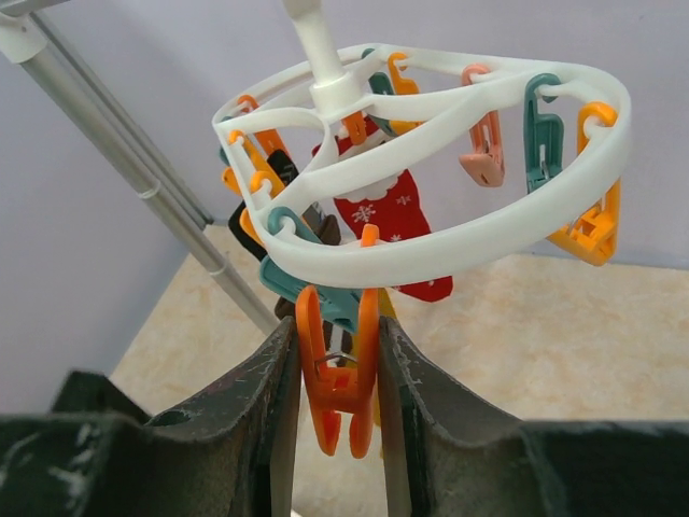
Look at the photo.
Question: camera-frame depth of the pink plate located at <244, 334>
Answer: not in view

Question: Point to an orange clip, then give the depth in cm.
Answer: <337, 395>, 13.6 centimetres

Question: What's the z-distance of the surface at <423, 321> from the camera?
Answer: 66.5 centimetres

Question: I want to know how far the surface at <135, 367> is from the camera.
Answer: 79.8 centimetres

